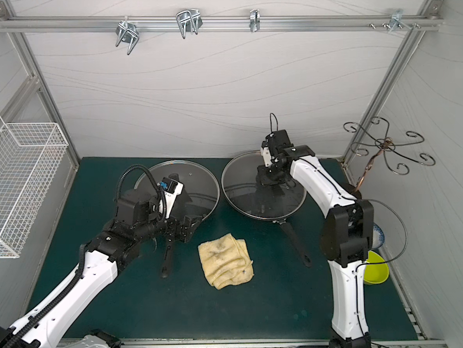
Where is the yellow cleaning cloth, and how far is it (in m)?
(226, 261), 0.923 m
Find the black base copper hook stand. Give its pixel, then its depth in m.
(381, 142), 0.844 m
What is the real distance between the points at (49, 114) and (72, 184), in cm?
28.9
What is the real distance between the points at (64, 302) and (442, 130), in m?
1.019
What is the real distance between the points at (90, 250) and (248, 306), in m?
0.532
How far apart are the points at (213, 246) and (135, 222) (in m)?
0.422
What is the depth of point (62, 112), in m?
1.081
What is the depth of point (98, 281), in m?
0.504
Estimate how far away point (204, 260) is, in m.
0.926
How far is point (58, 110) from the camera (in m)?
1.063
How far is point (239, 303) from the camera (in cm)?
85.7
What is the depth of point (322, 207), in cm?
63.1
